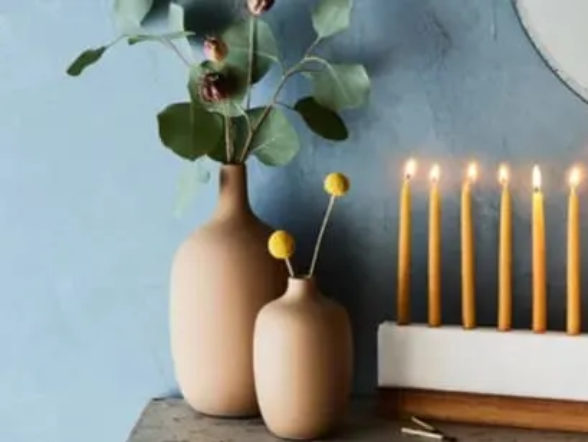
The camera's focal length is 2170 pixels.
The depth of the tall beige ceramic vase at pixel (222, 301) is 1.99 metres.
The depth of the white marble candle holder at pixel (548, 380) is 1.98 metres.
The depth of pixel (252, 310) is 2.00 metres.
